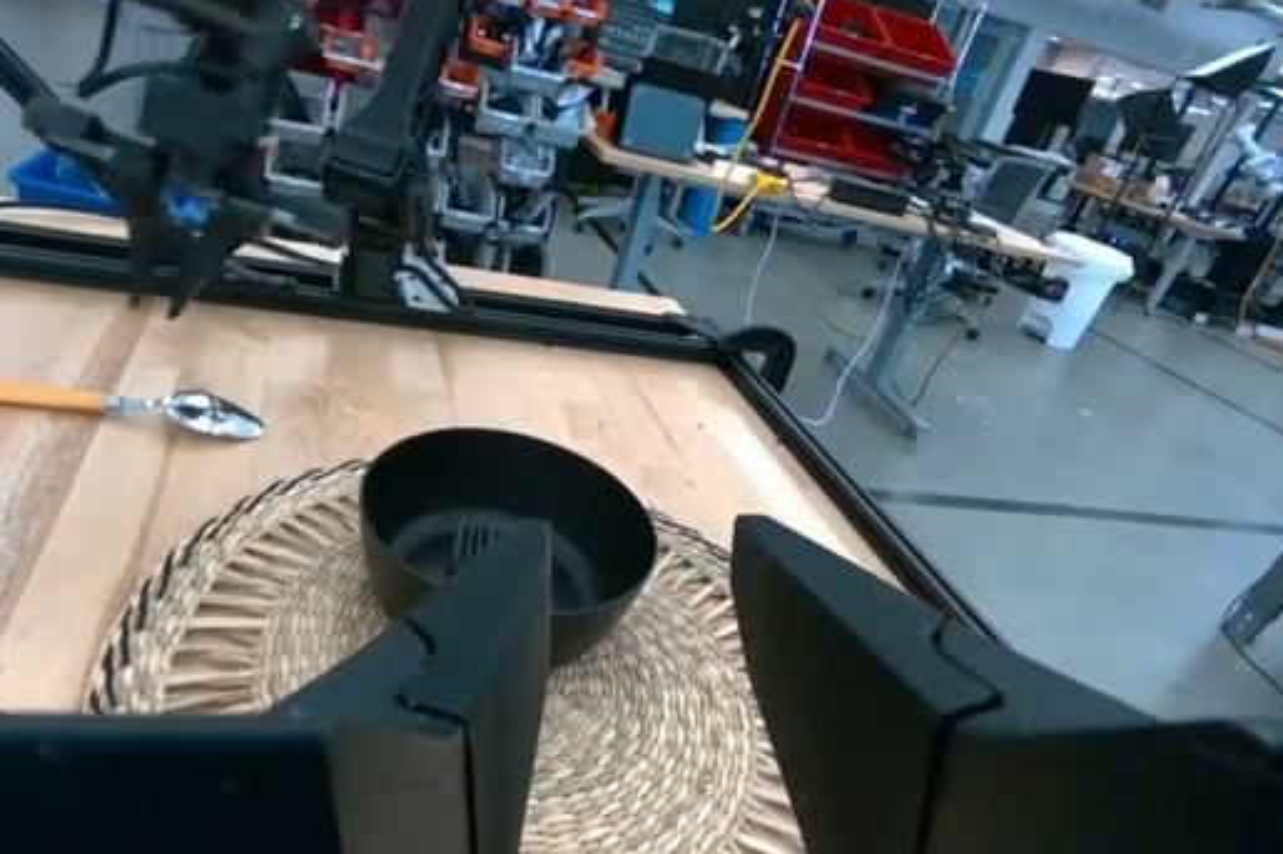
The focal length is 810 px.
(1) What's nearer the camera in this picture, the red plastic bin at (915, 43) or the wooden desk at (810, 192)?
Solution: The wooden desk
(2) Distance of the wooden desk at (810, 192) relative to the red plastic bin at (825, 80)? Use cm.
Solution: 267.3 cm
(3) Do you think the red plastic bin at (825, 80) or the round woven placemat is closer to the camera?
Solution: The round woven placemat
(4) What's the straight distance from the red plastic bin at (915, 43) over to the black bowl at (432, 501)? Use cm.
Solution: 526.9 cm
